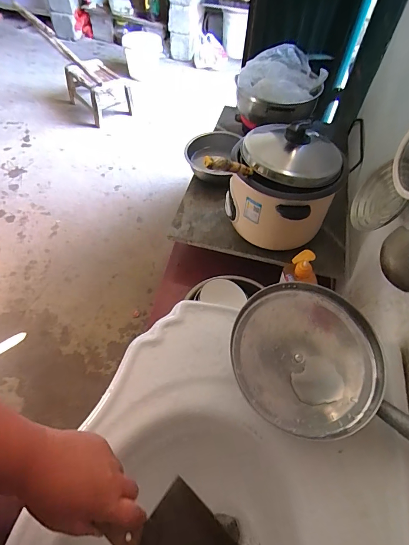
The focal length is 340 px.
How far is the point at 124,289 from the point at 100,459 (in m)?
1.172

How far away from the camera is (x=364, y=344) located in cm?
48.7

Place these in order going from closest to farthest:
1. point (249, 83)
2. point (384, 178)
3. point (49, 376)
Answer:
point (384, 178) → point (249, 83) → point (49, 376)

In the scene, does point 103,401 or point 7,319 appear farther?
point 7,319

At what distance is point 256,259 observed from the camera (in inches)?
37.26

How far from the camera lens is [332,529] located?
43.4 centimetres

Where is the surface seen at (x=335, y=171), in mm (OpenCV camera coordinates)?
(291, -225, 749)

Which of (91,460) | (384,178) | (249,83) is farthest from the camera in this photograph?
(249,83)

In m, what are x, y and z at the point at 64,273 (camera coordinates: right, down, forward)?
(-0.632, 0.004, 1.526)

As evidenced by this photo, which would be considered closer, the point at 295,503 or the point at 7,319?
the point at 295,503

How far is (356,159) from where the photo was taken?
1041mm

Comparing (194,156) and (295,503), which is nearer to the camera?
(295,503)

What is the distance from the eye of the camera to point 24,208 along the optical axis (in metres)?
1.760

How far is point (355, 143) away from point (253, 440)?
99.0 cm

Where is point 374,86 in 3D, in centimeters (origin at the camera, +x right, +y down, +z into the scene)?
(55.9, -61.3, 110.7)

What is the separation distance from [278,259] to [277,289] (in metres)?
0.435

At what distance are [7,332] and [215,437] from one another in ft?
3.895

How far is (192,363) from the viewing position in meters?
0.532

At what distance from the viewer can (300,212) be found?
77.5 centimetres

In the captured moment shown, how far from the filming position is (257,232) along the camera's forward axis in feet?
2.864

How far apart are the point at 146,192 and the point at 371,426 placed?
1.692 meters

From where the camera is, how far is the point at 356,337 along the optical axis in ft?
1.613

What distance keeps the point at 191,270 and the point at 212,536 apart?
72.1 centimetres
